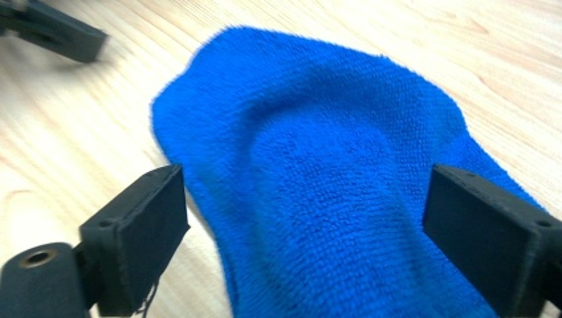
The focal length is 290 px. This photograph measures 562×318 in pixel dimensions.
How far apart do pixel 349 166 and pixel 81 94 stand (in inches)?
6.39

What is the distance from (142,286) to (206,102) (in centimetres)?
9.0

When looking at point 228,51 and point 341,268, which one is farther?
point 228,51

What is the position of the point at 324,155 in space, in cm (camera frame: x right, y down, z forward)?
(1.8, -0.1, 12.0)

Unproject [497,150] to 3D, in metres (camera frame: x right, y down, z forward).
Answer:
(0.113, -0.004, 0.149)

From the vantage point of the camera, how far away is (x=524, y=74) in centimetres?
18.0

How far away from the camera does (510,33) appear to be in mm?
203

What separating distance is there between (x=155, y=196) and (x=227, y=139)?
58mm

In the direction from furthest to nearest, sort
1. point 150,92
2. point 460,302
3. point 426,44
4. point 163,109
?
point 426,44 → point 150,92 → point 163,109 → point 460,302

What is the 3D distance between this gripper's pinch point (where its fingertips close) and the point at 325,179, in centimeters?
0.9

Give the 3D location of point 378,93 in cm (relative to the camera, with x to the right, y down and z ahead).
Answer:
(4.5, -3.0, 13.1)

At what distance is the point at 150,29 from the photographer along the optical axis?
207 mm

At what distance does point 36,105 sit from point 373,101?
189 mm

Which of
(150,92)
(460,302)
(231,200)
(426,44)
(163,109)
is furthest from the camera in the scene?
(426,44)

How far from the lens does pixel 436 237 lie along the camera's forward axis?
8.5cm

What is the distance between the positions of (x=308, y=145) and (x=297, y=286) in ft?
0.19

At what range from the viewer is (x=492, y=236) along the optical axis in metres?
0.07

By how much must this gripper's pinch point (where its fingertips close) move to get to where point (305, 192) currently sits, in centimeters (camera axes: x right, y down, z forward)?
(0.1, 0.6, -0.3)

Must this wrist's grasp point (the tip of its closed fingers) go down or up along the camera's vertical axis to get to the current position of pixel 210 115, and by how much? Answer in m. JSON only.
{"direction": "up", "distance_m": 0.026}

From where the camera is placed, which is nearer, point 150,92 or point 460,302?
point 460,302

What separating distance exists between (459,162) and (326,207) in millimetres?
66

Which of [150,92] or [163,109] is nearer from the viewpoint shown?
[163,109]

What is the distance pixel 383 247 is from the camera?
10.2cm

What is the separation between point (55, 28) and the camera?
163 millimetres

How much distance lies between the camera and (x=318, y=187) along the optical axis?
11.1 centimetres

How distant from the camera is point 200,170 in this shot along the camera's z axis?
12.8 cm

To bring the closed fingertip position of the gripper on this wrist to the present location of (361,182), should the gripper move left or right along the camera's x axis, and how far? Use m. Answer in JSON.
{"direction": "right", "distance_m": 0.023}
